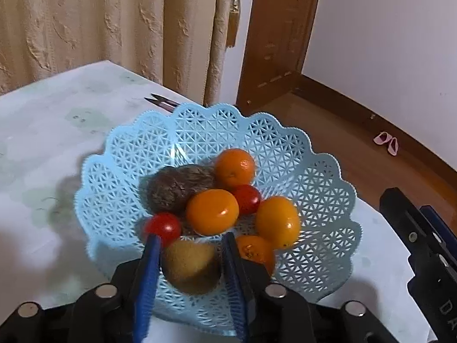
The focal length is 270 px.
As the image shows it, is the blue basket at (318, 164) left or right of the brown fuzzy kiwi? right
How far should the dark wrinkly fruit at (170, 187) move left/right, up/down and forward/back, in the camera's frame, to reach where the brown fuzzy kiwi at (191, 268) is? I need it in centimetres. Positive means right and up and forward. [1.7, -2.9, -10.0]
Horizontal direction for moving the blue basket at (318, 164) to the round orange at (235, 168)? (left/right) left
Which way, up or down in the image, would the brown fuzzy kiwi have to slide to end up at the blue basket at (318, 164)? up
